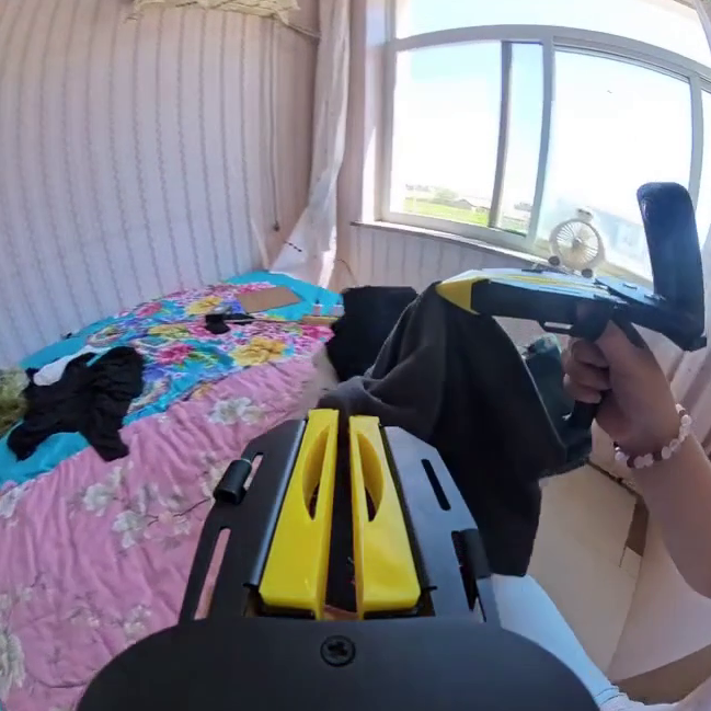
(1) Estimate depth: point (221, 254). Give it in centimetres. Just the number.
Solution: 187
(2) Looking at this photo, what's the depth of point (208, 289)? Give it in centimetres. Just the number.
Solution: 172
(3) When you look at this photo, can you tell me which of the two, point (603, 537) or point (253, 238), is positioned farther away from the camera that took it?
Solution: point (253, 238)
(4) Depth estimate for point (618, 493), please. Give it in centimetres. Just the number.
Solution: 119
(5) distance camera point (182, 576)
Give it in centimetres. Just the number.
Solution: 41
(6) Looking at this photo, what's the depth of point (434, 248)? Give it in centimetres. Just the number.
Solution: 172
